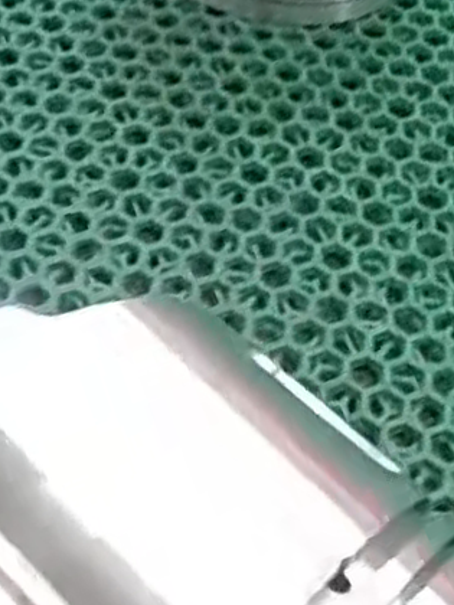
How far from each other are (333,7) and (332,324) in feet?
0.458

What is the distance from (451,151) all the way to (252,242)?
0.082 meters

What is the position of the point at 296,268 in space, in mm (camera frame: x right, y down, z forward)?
(22, -11, 317)

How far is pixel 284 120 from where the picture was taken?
35.3 centimetres

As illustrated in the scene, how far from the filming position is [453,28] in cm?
38.8

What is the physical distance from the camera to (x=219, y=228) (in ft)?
1.065

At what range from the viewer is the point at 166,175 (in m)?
0.335

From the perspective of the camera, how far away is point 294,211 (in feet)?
1.082

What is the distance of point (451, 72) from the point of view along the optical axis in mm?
374

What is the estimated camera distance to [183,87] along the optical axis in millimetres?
359

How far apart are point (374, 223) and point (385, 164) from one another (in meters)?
0.027

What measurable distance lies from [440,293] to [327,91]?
92mm

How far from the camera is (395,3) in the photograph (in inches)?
15.44

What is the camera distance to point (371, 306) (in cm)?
31.0

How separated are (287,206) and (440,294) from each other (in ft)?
0.188

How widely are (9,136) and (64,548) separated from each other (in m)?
0.200

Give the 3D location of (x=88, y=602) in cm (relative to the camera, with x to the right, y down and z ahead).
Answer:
(-2.4, 5.3, 17.5)

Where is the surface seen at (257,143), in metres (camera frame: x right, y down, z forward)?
(0.010, -0.055, 0.346)
